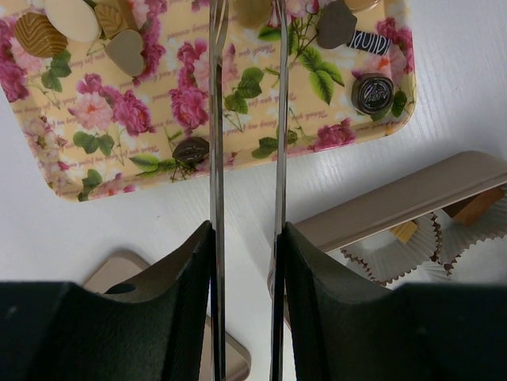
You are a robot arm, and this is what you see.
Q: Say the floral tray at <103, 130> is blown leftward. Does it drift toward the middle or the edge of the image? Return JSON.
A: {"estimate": "the edge"}
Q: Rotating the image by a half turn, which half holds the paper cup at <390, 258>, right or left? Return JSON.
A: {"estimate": "left"}
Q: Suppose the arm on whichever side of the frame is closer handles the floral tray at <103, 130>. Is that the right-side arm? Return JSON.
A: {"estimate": "no"}
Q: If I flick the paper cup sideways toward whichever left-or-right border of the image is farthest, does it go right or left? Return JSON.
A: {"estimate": "left"}
